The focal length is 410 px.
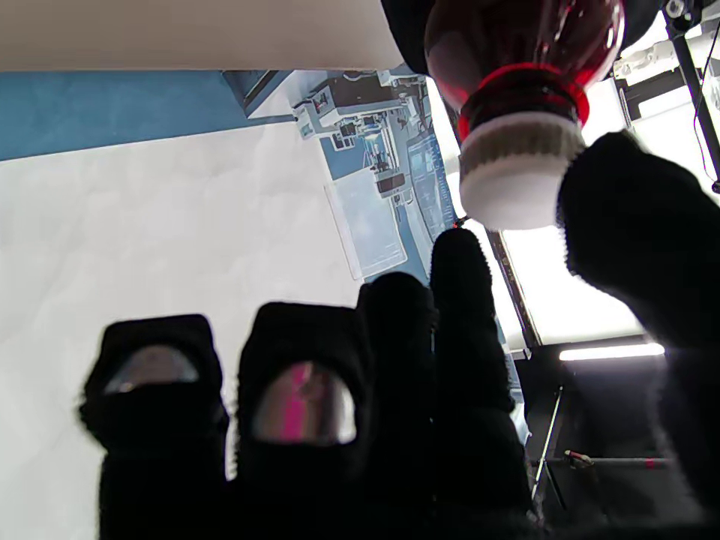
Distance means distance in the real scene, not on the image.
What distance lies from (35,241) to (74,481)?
27.4cm

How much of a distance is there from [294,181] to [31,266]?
0.441 metres

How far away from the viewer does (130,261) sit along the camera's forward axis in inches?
20.77

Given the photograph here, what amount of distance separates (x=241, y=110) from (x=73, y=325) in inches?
16.93

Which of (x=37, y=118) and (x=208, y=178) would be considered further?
(x=208, y=178)

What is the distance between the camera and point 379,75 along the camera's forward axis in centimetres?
104.7

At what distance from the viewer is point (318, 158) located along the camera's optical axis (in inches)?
32.92

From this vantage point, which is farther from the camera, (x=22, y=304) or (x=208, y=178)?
(x=208, y=178)

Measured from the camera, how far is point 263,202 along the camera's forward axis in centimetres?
71.3

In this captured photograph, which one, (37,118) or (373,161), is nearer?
(37,118)

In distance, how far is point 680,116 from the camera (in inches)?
90.12

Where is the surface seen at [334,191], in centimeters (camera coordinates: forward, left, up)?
(86.3, 5.5, 16.6)

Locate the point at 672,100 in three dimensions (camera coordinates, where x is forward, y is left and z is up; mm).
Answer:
(2285, -1728, 943)

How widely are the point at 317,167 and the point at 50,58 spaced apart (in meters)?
0.481

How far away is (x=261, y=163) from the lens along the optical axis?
718 mm

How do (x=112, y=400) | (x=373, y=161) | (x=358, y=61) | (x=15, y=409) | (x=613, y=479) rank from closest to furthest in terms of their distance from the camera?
1. (x=112, y=400)
2. (x=15, y=409)
3. (x=358, y=61)
4. (x=373, y=161)
5. (x=613, y=479)

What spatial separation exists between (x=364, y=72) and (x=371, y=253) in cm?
45.1

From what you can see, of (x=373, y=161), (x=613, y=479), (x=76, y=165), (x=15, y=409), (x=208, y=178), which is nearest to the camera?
(x=15, y=409)

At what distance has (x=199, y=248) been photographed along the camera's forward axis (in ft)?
1.983

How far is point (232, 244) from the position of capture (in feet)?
2.131

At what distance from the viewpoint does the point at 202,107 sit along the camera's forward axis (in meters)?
0.637

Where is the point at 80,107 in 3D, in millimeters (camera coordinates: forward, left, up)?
(505, 355, 206)

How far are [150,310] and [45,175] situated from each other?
20.0 centimetres
